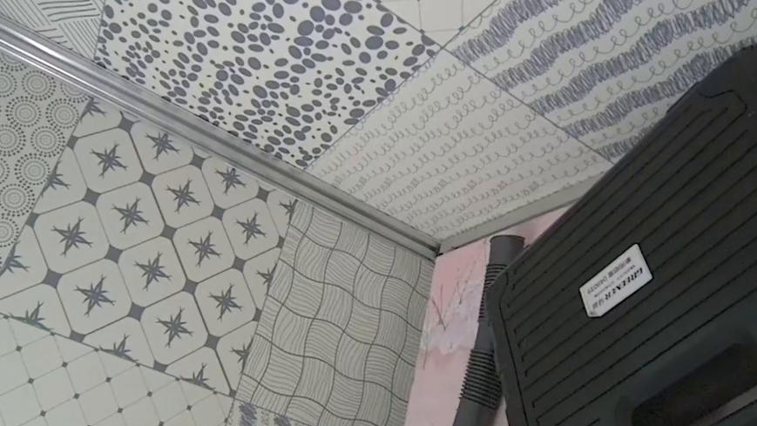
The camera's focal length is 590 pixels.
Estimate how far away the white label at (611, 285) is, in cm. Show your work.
True span ≈ 6.6 cm
Edge pixels: (585, 307), (644, 260)
Apparent span = sqrt((644 - 585)^2 + (307 - 260)^2) = 75 px
Distance = focal length * true span / apparent span = 590 * 6.6 / 75 = 51.9 cm
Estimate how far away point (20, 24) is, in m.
0.802
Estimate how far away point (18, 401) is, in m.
0.720
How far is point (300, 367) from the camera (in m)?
0.908
